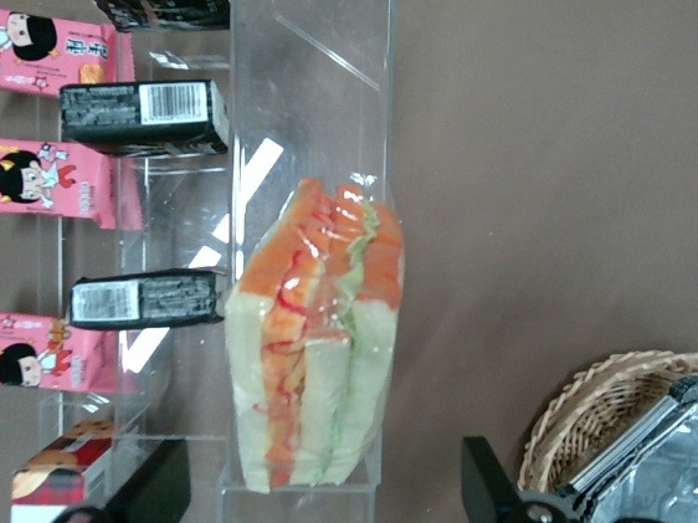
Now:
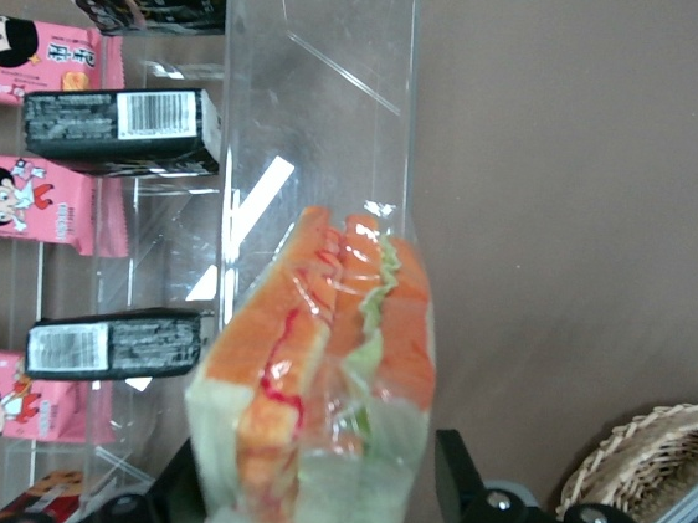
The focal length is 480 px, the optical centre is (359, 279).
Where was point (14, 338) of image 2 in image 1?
[42, 305]
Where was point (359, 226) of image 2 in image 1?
[346, 193]
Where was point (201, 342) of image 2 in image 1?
[217, 294]
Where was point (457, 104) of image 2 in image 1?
[434, 88]
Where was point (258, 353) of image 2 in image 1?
[275, 276]
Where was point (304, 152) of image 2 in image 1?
[299, 133]
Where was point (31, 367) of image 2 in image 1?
[75, 318]
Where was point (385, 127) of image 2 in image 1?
[367, 110]
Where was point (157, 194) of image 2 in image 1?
[166, 173]
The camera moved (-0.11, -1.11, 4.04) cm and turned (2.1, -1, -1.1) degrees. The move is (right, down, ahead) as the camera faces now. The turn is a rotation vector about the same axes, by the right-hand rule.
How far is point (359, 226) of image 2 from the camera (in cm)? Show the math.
Match in image 1: (346, 193)
Lens distortion: small
With the camera's turn undone = (346, 193) rotated by (-2.1, 1, 1.1) degrees = (356, 211)
Disparity in y = 211 - 226 = -15 px
Pixels from centre = 211 - 279 = -68 px
Depth = (focal length * move down - pixels from centre * move ahead) / disparity = (480 * (-1.11) - (-68) * 4.04) / (-15) = (-532.8 - (-274.72)) / (-15) = -258.08 / (-15) = 17.2 cm
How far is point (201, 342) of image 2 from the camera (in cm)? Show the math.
Match in image 1: (217, 294)
Lens distortion: small
With the camera's turn undone = (217, 294) rotated by (-2.1, 1, 1.1) degrees = (225, 309)
Disparity in y = 309 - 342 = -33 px
Pixels from centre = 309 - 279 = 30 px
Depth = (focal length * move down - pixels from centre * move ahead) / disparity = (480 * (-1.11) - 30 * 4.04) / (-33) = (-532.8 - 121.2) / (-33) = -654 / (-33) = 19.8 cm
